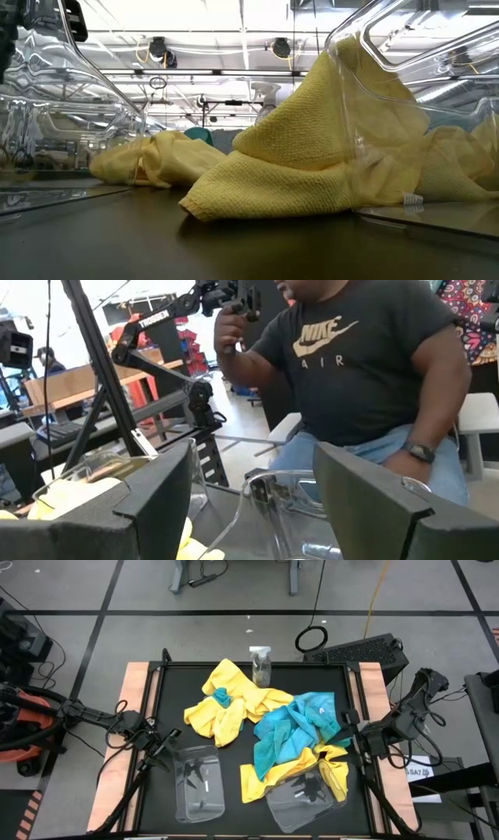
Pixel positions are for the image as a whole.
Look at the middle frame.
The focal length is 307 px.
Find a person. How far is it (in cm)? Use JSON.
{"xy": [358, 357], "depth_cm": 70.3}
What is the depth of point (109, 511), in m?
0.060
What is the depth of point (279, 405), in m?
2.627
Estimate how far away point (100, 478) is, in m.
0.509
